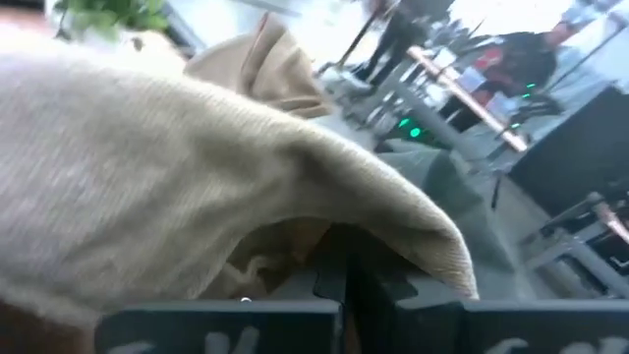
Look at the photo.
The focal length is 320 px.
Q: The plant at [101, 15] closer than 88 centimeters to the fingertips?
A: yes
